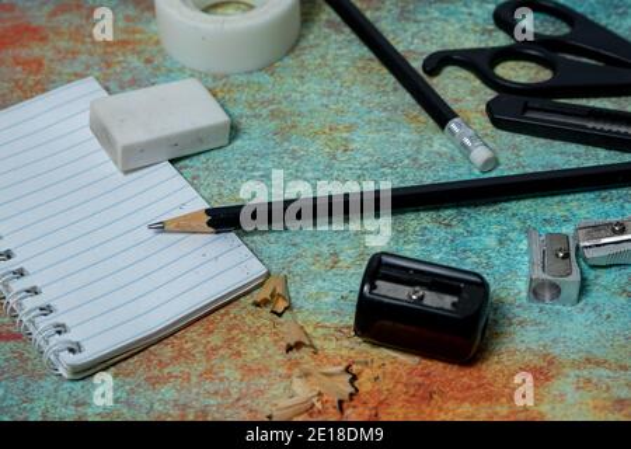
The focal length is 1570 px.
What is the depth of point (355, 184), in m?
0.471
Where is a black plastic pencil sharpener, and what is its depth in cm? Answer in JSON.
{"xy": [422, 307], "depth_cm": 40.6}
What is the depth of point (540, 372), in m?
0.418
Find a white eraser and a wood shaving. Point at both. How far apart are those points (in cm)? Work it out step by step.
White eraser: pixel (159, 124), depth ≈ 47.3 cm
Wood shaving: pixel (328, 382), depth ≈ 41.5 cm
Difference across the image ≈ 8.8 cm
Depth difference = 47.3 - 41.5 = 5.8 cm
Total distance = sqrt(difference across the image^2 + depth difference^2) = sqrt(8.8^2 + 5.8^2) = 10.5 cm
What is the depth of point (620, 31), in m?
0.532
